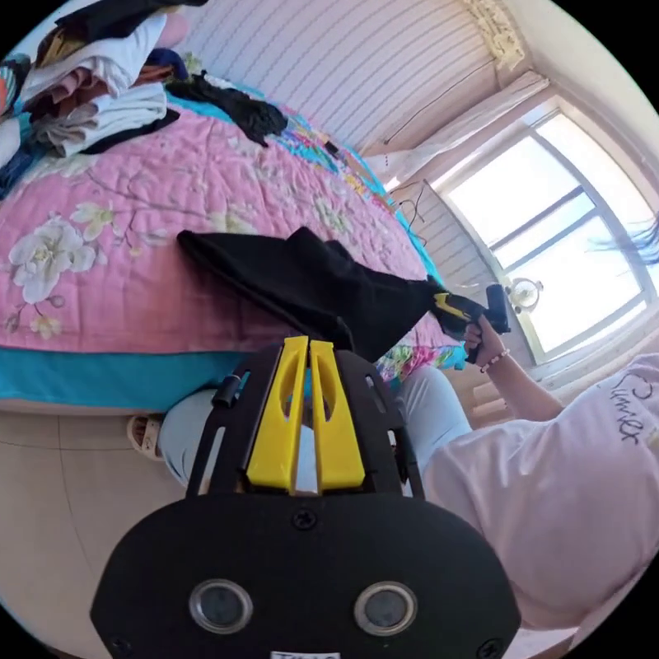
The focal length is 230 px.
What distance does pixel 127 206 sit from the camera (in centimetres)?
23.7

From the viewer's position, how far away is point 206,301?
294mm

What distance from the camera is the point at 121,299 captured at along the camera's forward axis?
20.9 centimetres

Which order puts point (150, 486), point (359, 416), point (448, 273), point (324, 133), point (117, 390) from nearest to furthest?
point (359, 416) < point (117, 390) < point (150, 486) < point (324, 133) < point (448, 273)

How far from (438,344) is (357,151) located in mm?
2109

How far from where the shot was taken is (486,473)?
258 mm

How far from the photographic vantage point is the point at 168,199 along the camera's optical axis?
29.6 cm

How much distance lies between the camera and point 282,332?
1.215ft

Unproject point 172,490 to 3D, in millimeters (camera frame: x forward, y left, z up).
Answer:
(495, 468, -486)

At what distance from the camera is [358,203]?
95.9 cm

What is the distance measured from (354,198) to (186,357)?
98.4cm

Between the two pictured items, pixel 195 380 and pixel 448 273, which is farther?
pixel 448 273

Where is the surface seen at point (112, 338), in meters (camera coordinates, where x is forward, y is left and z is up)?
(0.195, 0.250, -0.009)

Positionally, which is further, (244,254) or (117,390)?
(244,254)

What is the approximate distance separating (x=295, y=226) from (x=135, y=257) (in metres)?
0.38

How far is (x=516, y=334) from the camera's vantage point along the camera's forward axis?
4.860 ft

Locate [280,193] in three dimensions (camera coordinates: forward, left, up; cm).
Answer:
(57.3, 13.1, 37.6)

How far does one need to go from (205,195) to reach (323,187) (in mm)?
544

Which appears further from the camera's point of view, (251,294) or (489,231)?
(489,231)

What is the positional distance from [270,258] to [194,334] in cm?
18.4

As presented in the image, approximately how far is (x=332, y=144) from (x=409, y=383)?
1.48m

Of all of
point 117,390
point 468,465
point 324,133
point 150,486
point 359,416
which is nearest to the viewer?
point 359,416

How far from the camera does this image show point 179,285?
0.888 ft
